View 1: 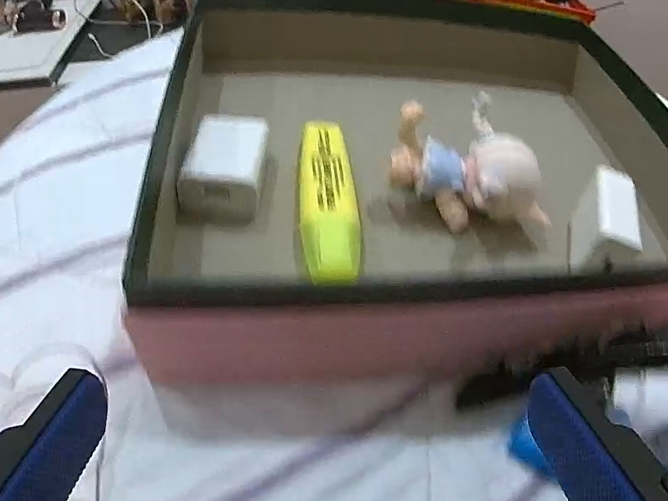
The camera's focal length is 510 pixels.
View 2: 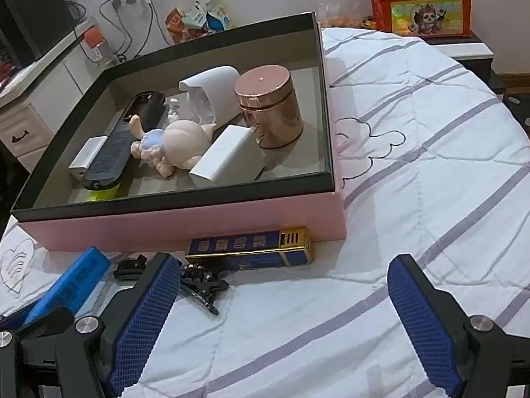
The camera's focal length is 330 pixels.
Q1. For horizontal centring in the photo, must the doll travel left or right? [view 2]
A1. right

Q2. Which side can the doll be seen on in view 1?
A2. right

